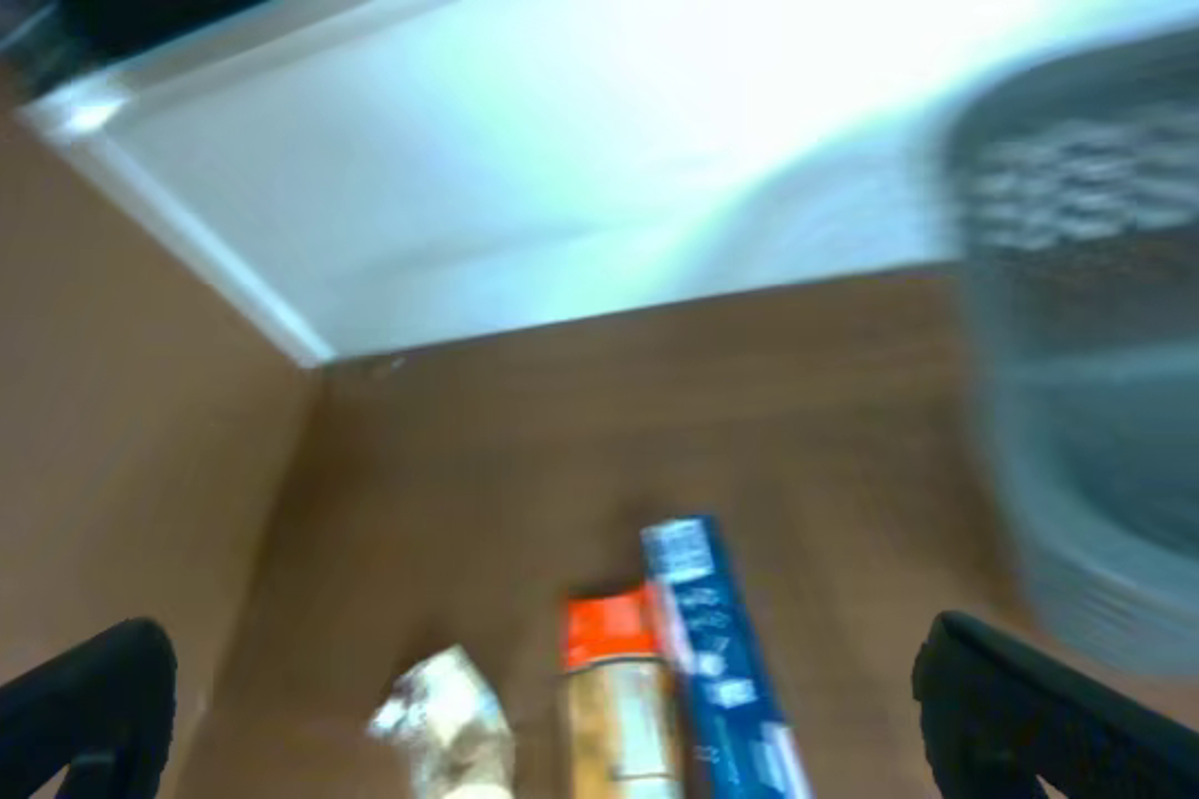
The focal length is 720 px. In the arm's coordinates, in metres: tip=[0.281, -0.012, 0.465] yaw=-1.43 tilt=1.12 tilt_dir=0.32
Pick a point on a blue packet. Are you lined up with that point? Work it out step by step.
Blue packet: at (713, 653)
Where the gripper would land if lowered straight down: below the picture
Gap right in the picture ≈ -0.044 m
Gap up in the picture ≈ 0.118 m
Picture right, in the arm's axes = (cos(yaw), sin(yaw)) = (cos(-1.43), sin(-1.43)) = (0.140, -0.990)
Picture up, in the arm's axes = (-sin(yaw), cos(yaw)) = (0.990, 0.140)
Move = gap right · picture right + gap up · picture up = -0.044 · (0.140, -0.990) + 0.118 · (0.990, 0.140) = (0.111, 0.060) m
Goal = tip + move = (0.281, -0.012) + (0.111, 0.060) = (0.392, 0.048) m
Length of the move = √(0.111² + 0.060²) = 0.126 m
Lined up (within 0.02 m)? 0.126 ≥ 0.02, so no
